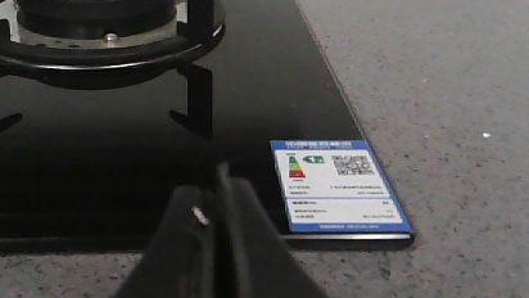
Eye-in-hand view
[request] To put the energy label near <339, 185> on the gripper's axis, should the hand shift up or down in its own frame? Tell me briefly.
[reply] It's down in the gripper's frame.
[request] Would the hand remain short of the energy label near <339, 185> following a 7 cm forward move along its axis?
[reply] Yes
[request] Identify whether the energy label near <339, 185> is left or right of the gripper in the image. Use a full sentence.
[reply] Aligning the TCP with the energy label near <339, 185> requires a shift to the right.
